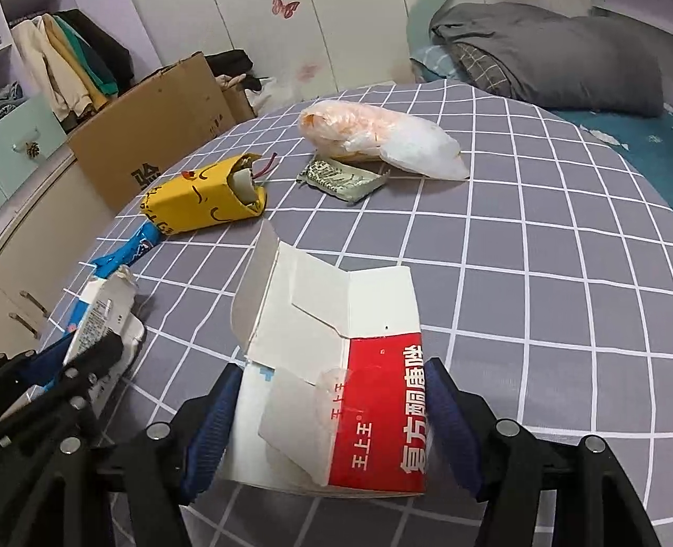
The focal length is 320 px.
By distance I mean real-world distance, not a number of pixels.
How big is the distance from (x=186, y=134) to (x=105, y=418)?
844 mm

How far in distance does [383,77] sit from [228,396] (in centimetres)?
157.4

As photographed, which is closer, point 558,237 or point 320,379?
point 320,379

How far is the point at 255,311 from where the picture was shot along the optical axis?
0.400 feet

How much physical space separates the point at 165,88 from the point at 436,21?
3.681ft

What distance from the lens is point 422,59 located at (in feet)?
3.794

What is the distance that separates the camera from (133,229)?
29.0 cm

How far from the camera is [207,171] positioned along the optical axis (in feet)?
0.669

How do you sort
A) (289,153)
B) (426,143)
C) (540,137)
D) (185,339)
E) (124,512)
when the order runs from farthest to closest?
1. (289,153)
2. (540,137)
3. (426,143)
4. (185,339)
5. (124,512)

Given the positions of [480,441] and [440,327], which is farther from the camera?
[440,327]

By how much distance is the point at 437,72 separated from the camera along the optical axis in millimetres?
1091

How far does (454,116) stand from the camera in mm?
264

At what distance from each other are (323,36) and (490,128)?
131.3 cm

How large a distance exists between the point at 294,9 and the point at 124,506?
157.1 centimetres

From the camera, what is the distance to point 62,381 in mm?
103

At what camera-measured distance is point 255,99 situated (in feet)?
3.754

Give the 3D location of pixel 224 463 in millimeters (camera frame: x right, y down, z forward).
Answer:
(-36, 60, 86)

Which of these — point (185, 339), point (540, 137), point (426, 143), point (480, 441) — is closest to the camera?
point (480, 441)

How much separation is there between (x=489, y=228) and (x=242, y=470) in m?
0.164

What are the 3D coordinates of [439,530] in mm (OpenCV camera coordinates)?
(36, 87, 81)

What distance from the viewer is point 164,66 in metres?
1.126

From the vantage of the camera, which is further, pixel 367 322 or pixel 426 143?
pixel 426 143

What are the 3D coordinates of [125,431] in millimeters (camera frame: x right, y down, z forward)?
(-117, 87, 136)
